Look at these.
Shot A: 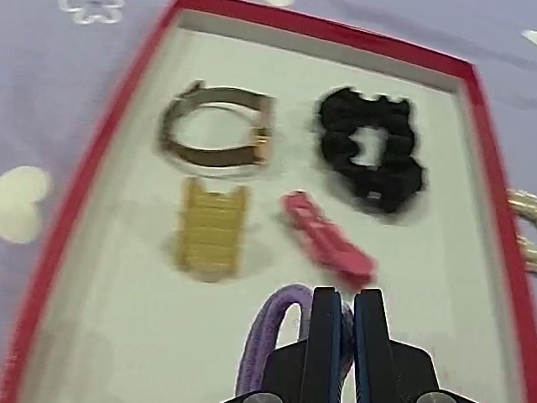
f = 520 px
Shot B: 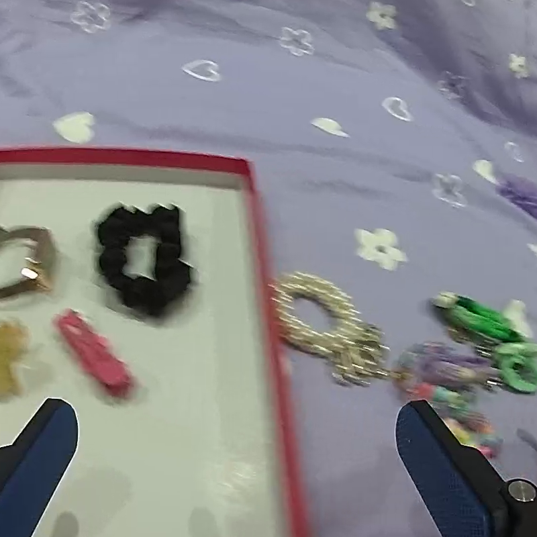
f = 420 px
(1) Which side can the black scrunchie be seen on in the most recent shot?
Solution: Left
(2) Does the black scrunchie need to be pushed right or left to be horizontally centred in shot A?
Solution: Left
